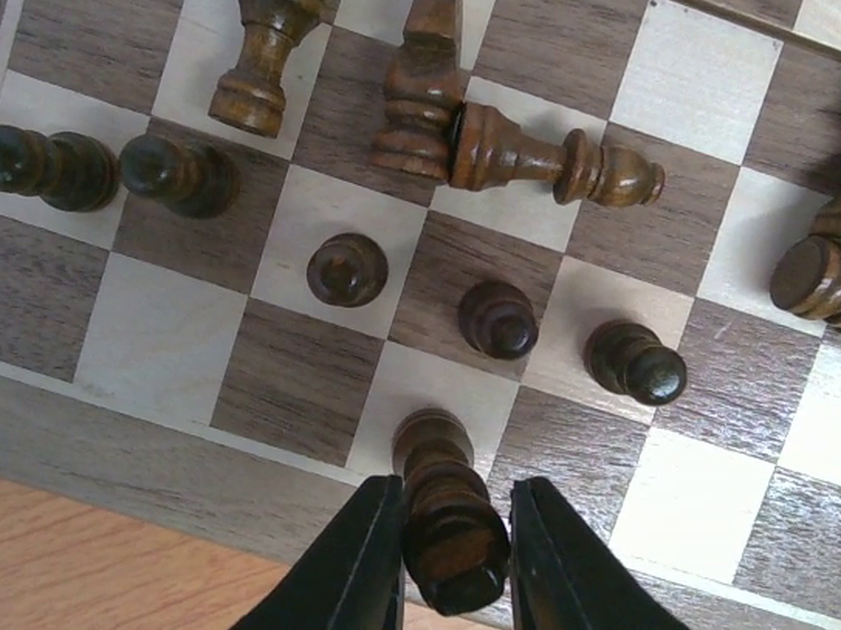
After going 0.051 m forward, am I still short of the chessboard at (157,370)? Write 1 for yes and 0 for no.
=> 0
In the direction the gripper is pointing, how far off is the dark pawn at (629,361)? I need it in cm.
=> approximately 2.3 cm
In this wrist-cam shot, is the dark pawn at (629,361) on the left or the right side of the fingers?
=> right
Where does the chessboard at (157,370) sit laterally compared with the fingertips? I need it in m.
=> 0.065 m to the left
